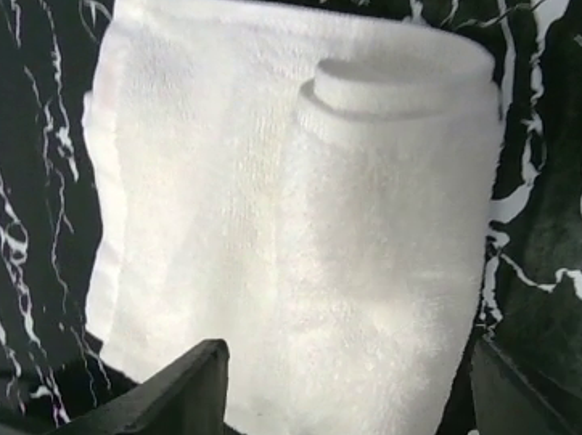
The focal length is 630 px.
Horizontal alignment with the towel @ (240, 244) requires moving which way, left or right? Answer: left
How far in the gripper's pointing direction does the towel lie beyond the fingertips? A rough figure will do. Write numbers in words. Answer: ninety-eight millimetres
